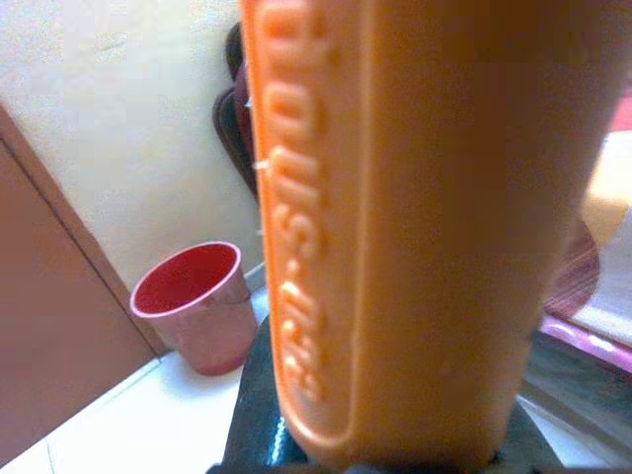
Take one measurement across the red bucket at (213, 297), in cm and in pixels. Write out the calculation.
True size: about 26.6 cm
Endpoints: (169, 344), (240, 269)
Size in the image = sqrt((240 - 169)^2 + (344 - 269)^2) = 103 px
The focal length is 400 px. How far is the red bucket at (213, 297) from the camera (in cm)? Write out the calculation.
Depth = focal length * true size / size in the image = 400 * 26.6 / 103 = 103.3 cm
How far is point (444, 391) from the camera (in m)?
0.060
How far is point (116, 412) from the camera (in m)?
1.078
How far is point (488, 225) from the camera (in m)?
0.049
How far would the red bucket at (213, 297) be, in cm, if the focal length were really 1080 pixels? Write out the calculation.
Depth = focal length * true size / size in the image = 1080 * 26.6 / 103 = 278.9 cm
